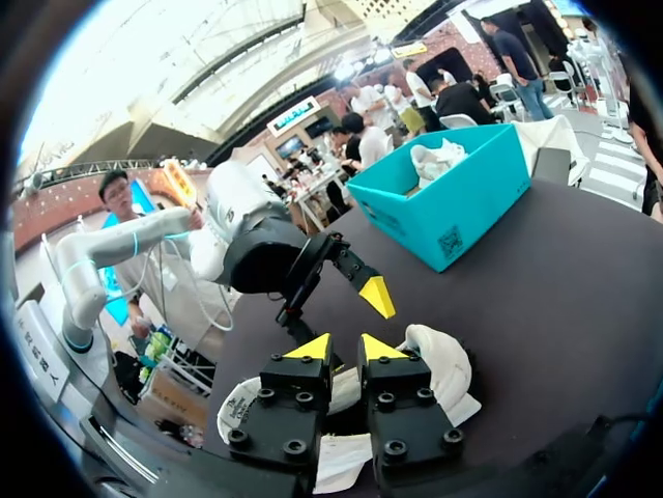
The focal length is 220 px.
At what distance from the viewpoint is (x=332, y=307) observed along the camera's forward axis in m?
0.445

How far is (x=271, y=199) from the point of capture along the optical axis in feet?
0.899

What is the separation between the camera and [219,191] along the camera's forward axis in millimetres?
293

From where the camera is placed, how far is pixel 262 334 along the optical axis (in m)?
0.523

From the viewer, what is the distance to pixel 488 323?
221 millimetres

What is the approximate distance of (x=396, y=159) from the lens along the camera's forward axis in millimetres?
600

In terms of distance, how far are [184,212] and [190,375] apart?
1735 mm

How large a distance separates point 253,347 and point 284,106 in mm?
6938

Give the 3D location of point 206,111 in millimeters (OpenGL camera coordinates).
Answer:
(-3725, 3822, -3963)

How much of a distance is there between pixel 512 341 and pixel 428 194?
218 millimetres

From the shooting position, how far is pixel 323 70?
178.86 inches

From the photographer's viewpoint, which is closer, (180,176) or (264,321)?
(264,321)

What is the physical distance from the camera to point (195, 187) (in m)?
4.017

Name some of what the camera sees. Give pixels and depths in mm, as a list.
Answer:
- shoe (440,363): 132 mm

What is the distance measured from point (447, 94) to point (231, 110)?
599.4cm

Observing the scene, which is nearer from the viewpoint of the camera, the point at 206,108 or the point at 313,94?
the point at 206,108

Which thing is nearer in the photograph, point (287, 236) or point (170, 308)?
point (287, 236)

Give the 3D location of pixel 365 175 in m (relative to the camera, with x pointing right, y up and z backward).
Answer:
(0.054, 0.230, -0.602)
